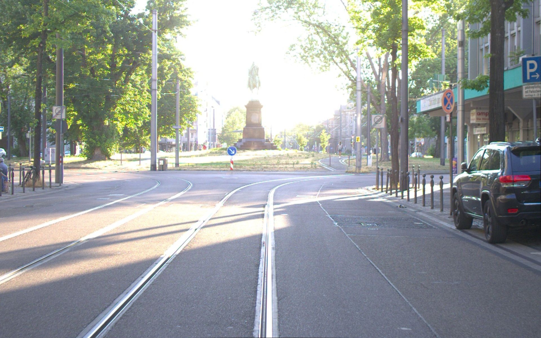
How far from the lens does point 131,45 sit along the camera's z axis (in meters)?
79.2

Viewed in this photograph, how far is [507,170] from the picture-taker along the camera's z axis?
1667cm

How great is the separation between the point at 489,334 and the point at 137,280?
15.3 feet

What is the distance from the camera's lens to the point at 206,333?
8.31 metres

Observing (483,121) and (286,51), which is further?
(286,51)

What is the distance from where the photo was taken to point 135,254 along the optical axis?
14.3m

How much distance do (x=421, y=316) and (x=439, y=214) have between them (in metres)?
15.6

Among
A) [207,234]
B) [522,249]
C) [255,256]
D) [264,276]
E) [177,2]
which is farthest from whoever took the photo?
[177,2]

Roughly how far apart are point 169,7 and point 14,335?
6930 centimetres

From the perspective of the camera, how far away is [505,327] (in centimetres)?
863

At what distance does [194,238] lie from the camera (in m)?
17.0

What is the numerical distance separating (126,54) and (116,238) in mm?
63957

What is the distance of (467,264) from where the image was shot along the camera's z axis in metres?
13.6

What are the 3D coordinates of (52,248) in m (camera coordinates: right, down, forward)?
(-3.36, 1.28, 15.01)

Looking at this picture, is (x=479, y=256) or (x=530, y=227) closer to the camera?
(x=479, y=256)

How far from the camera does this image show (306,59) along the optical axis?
74525 mm

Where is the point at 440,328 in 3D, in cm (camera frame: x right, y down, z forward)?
(152, 143, 854)

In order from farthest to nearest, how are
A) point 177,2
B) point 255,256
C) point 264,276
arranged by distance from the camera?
1. point 177,2
2. point 255,256
3. point 264,276

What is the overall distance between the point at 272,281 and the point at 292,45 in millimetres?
65423

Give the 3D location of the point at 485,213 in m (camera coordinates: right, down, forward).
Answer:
(4.08, 0.90, 18.19)

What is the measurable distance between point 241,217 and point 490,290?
11664 millimetres

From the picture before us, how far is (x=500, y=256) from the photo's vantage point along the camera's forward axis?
15041 mm

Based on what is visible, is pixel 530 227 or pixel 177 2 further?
pixel 177 2
